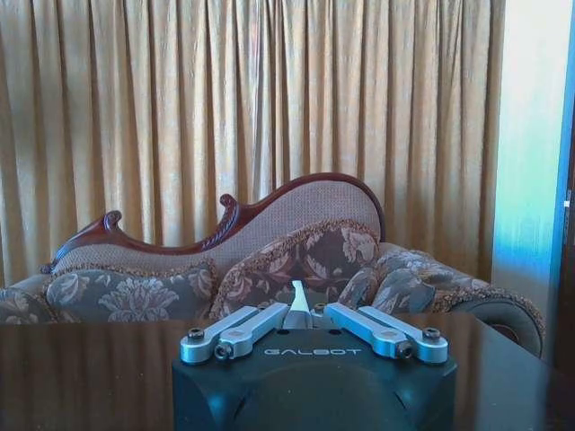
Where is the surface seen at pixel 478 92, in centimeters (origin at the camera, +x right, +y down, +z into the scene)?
(131.7, -84.9, 236.9)

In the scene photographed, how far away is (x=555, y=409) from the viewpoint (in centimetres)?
37.1

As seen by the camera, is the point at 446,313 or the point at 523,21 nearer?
the point at 446,313

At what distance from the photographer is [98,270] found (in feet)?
4.923

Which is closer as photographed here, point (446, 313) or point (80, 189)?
point (446, 313)

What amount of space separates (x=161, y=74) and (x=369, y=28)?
137.3cm

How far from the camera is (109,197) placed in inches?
88.14

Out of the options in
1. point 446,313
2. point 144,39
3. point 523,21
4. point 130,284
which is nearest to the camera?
point 446,313

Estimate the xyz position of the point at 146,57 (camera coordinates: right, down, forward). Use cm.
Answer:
(-84.5, -98.3, 215.5)

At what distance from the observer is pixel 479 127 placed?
238.4 centimetres

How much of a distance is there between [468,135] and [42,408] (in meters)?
2.648

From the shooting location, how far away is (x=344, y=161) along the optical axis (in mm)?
2365

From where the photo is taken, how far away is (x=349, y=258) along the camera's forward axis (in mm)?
1519

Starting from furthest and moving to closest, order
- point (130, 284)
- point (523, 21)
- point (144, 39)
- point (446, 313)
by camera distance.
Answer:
point (144, 39) > point (523, 21) > point (130, 284) > point (446, 313)

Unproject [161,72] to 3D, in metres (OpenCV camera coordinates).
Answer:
(-0.762, -0.900, 2.172)

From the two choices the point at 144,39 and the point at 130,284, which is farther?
the point at 144,39

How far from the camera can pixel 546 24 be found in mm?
1661

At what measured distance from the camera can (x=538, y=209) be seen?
1.714 metres

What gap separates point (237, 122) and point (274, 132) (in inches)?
9.56

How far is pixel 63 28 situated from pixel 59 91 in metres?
0.370

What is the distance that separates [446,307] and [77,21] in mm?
2490

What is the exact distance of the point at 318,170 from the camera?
2.346m

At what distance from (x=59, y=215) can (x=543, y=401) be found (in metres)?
2.530
